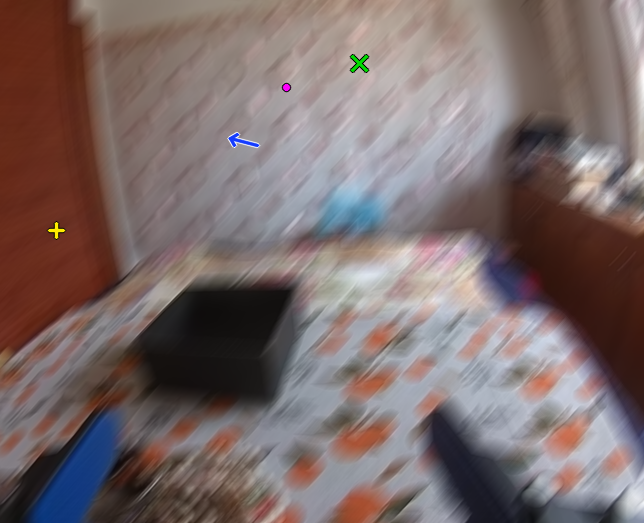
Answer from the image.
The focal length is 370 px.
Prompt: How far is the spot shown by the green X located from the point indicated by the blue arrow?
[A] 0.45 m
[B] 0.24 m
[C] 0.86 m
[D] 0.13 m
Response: C

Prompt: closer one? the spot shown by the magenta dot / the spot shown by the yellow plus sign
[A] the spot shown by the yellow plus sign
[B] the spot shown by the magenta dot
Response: A

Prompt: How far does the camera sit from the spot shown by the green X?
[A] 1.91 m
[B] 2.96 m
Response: A

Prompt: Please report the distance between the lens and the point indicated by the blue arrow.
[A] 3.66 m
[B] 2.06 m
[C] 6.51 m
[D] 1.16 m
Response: B

